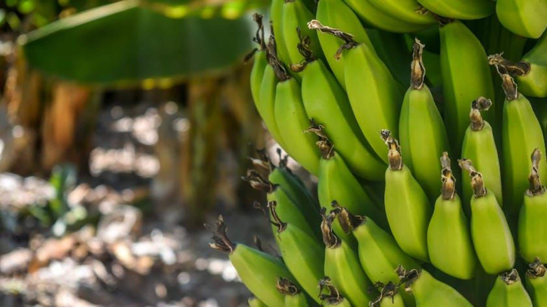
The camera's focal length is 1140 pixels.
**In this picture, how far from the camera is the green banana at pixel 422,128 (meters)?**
The depth is 0.947 meters.

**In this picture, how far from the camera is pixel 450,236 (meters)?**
The depth is 0.930 meters.

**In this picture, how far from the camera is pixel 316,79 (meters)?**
The depth is 1.006 meters.

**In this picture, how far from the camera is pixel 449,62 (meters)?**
The depth is 0.972 meters.

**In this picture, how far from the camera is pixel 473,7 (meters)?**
The depth is 0.956 meters.

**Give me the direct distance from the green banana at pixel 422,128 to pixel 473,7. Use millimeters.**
Around 111 millimeters.

